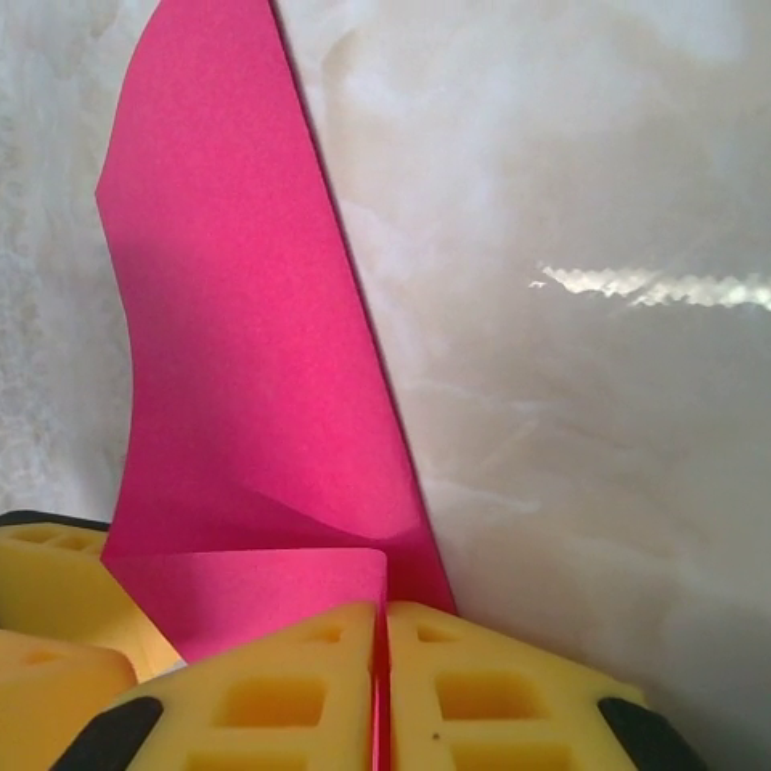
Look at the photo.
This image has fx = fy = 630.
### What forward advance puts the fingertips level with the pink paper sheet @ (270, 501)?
It's 1.2 inches.

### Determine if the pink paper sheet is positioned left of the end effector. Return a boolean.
true

